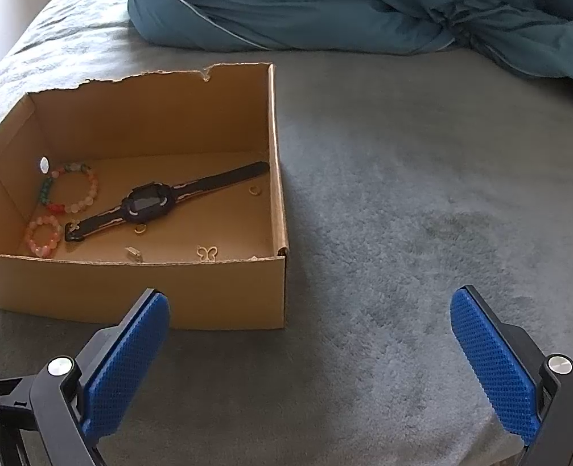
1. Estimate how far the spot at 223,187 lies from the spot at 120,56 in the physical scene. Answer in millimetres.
around 426 millimetres
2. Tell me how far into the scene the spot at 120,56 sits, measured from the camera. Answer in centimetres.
around 56 centimetres
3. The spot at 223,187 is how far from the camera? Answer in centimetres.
around 37 centimetres
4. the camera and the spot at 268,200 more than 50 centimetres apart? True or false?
false
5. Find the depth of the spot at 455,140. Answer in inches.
around 16 inches
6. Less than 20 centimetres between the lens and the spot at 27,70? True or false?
false
